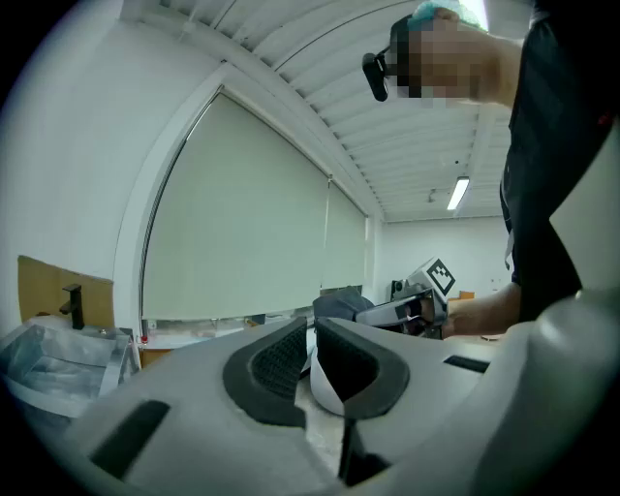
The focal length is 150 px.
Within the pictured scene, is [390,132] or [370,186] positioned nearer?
[390,132]

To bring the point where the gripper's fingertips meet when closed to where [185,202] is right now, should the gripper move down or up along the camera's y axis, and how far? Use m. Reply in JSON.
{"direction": "up", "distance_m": 0.311}

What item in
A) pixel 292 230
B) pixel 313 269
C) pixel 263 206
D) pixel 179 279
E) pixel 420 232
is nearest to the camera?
pixel 179 279

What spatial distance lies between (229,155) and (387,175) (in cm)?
269.6

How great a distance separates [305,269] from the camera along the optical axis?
162.7cm

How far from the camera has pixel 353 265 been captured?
2.672 metres

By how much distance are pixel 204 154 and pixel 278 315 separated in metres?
1.485

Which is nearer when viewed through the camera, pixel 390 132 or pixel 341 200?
pixel 390 132

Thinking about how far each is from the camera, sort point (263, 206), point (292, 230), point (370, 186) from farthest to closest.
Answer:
1. point (370, 186)
2. point (292, 230)
3. point (263, 206)

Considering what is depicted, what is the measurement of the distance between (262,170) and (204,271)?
1.030 meters

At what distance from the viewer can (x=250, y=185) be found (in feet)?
3.896

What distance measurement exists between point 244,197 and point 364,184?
2.562m

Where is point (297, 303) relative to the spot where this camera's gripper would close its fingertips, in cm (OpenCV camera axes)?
(-14.2, 59.2, 135.7)

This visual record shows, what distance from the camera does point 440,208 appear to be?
116.52 inches

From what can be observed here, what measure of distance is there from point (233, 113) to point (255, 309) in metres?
1.818

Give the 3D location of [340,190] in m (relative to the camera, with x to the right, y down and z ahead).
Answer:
(0.558, -0.975, 2.637)

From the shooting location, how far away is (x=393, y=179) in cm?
256.8

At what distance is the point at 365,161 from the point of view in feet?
7.542

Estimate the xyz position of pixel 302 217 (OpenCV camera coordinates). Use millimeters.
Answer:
(-94, -292, 1702)

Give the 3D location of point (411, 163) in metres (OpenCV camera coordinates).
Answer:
(1.716, -1.353, 2.043)

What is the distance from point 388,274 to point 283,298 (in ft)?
10.587

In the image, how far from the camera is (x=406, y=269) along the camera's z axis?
3.362 m

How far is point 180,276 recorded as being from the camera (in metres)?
0.716

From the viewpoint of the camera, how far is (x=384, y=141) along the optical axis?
5.938 feet

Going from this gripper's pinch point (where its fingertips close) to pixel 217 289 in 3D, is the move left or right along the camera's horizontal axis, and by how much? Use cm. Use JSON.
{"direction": "left", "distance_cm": 65.1}

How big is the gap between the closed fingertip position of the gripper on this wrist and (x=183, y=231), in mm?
1047

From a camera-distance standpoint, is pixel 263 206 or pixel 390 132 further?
pixel 390 132
